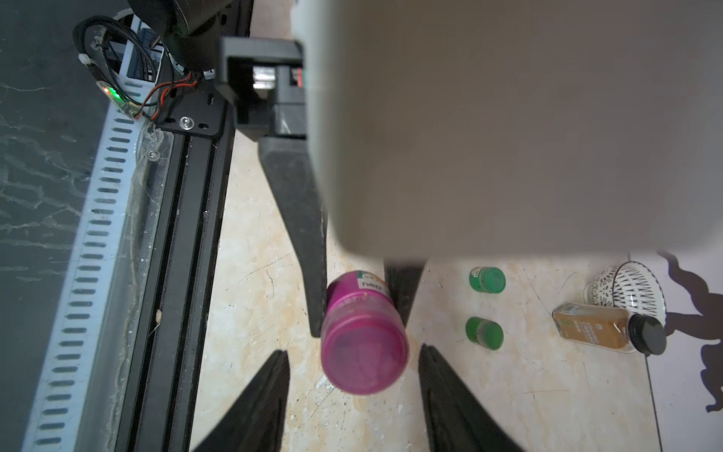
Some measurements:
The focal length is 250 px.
Operator: How wide does the hand have to open to take the lid at x=363, y=360?
A. 0.122 m
B. 0.032 m
C. 0.063 m
Robot: B.
Operator: Tell me the distance between the camera and the lid at x=363, y=360.
A. 0.054 m
B. 0.094 m
Robot: B.
